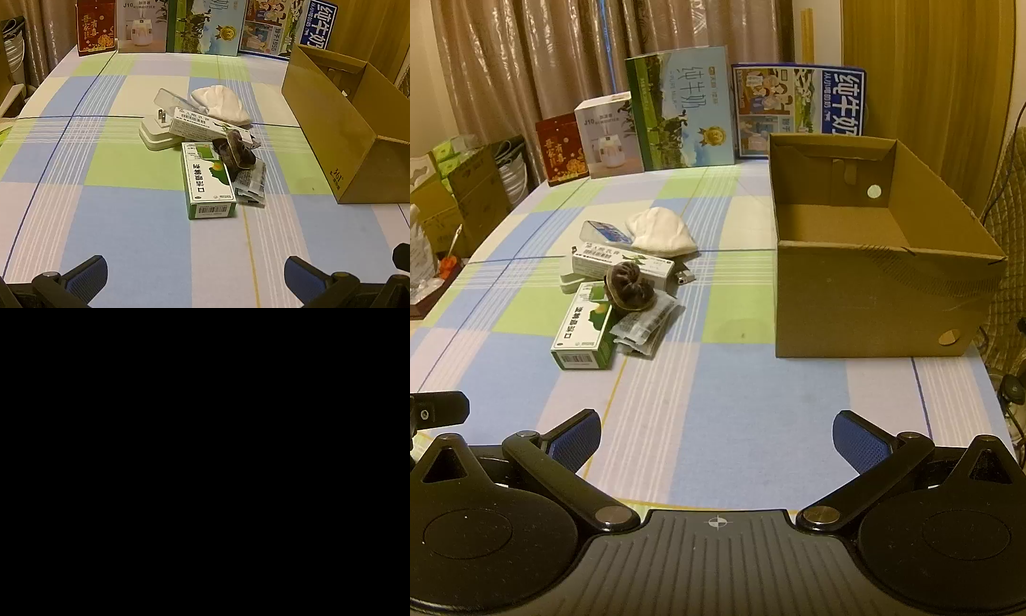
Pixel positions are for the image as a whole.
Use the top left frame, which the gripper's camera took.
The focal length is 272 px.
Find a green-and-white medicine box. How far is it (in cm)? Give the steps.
Pixel: (209, 183)
Endpoints: (184, 183), (229, 176)
Apparent size = √((229 - 184)² + (183 - 176)²) = 46 px
Actual size ≈ 5.9 cm
Depth = focal length × actual size / apparent size = 272 × 5.9 / 46 = 34.9 cm
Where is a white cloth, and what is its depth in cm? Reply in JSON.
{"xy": [222, 104], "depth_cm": 45.3}
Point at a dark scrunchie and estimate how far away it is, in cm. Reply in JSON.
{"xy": [234, 152], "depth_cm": 34.6}
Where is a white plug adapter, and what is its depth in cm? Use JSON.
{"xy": [156, 133], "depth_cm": 40.6}
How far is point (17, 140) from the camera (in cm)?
40.7
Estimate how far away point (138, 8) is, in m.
0.571
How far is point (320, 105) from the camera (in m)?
0.413
